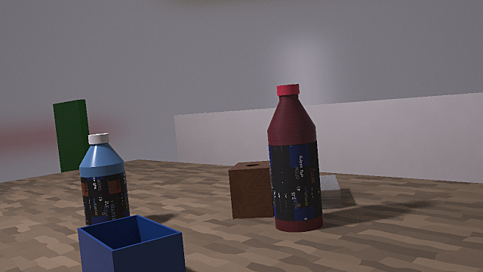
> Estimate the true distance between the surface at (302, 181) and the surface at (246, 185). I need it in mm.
118
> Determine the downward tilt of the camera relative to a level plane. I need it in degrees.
4
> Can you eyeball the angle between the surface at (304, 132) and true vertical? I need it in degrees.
1
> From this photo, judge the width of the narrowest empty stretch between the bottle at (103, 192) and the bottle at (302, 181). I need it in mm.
223
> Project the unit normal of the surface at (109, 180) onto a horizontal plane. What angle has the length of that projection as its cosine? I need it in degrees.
0
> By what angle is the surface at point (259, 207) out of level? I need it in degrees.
90
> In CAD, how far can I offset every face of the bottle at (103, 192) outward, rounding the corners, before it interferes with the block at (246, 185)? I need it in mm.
156
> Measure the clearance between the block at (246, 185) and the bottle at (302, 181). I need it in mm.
28
